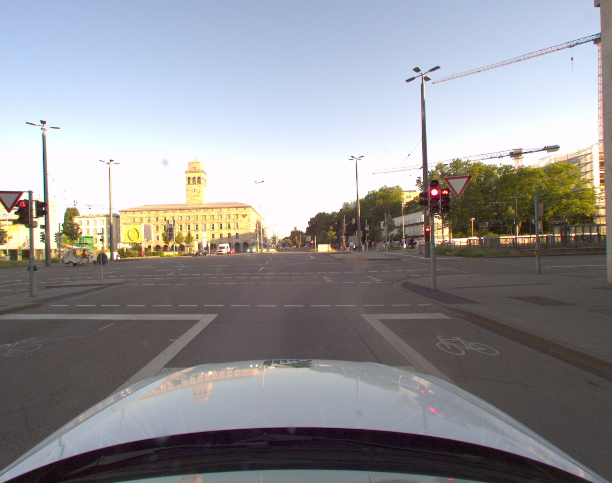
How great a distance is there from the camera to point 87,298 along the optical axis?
8628 millimetres

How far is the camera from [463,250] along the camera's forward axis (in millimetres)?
26890

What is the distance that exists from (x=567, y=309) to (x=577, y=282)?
16.0 ft

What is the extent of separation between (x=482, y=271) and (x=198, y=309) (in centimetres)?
1417

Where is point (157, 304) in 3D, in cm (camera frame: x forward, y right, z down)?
(780, -408, 169)

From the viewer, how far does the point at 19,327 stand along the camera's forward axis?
17.7ft

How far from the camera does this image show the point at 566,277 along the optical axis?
12.3 meters

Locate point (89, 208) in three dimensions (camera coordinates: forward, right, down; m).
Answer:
(36.16, -27.80, -4.11)

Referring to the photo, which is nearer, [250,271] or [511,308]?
[511,308]

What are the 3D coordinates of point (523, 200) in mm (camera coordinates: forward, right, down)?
(69440, 47001, -8734)

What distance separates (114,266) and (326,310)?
2578 cm

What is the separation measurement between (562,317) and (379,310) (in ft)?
11.3

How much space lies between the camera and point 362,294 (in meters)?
9.48

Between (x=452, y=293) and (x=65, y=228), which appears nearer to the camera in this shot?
(x=452, y=293)

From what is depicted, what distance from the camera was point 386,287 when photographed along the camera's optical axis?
11.1m

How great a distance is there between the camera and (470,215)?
77.4 meters

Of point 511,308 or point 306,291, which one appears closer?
point 511,308

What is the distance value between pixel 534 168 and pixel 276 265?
74.0 metres

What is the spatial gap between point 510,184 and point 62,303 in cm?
8503

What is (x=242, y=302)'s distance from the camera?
26.3 ft

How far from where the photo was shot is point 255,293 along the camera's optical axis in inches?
385

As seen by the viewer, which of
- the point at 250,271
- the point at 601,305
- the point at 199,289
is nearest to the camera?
the point at 601,305

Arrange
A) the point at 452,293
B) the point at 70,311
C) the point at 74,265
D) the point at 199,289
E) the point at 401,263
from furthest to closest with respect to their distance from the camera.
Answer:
the point at 74,265, the point at 401,263, the point at 199,289, the point at 452,293, the point at 70,311
